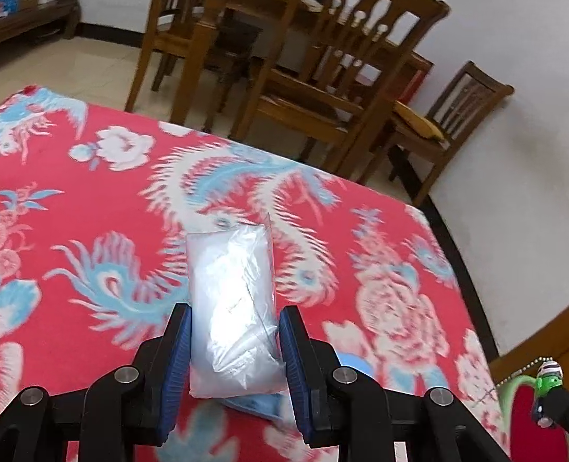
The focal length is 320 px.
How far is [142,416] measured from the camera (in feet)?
0.195

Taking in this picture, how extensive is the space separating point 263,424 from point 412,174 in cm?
200.4

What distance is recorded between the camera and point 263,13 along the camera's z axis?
33.58 inches

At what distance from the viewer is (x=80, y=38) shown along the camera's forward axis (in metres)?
1.766

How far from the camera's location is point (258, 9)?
84.3 centimetres

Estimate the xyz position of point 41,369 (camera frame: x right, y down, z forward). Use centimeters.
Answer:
(-12.6, 7.5, 12.3)

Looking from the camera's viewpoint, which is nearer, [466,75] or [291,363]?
[291,363]

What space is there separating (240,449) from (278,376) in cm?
7.9

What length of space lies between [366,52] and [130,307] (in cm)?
91.4

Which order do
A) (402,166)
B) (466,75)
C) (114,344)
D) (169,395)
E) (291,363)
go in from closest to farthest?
(169,395)
(291,363)
(114,344)
(466,75)
(402,166)

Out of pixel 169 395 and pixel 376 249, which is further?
pixel 376 249

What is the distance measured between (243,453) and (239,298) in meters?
0.101

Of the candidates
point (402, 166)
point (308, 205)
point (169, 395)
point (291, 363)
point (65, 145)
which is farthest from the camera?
point (402, 166)

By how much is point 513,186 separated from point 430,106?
33.21 inches

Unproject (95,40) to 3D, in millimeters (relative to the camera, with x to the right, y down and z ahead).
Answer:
(-1386, -1482, 1834)

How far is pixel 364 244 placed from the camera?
337mm

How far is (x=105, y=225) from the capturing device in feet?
0.682

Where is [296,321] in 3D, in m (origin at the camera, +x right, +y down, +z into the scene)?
(0.005, 0.032, 0.110)

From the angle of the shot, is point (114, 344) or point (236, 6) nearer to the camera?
point (114, 344)

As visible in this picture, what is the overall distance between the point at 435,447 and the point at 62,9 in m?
2.621

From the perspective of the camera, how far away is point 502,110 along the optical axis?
1304mm

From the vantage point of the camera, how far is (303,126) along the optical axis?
3.231ft

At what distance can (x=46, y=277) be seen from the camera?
158mm
